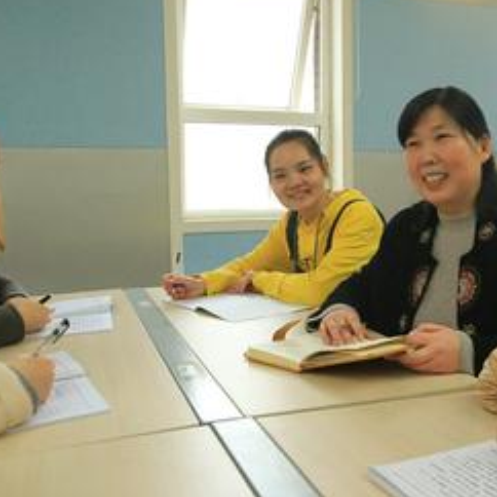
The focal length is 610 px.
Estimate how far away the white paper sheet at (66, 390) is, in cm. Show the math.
Opposite edges: (37, 410), (108, 409)
Physical size ≈ 12.6 cm
Size in the image = √((108 - 37)² + (410 - 409)²) = 71 px
Distance = focal length × physical size / size in the image = 610 × 12.6 / 71 = 108.3 cm
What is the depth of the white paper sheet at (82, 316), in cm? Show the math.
Opposite edges: (43, 328), (113, 325)
Physical size ≈ 21.8 cm
Size in the image = √((113 - 43)² + (328 - 325)²) = 70 px
Distance = focal length × physical size / size in the image = 610 × 21.8 / 70 = 190.0 cm
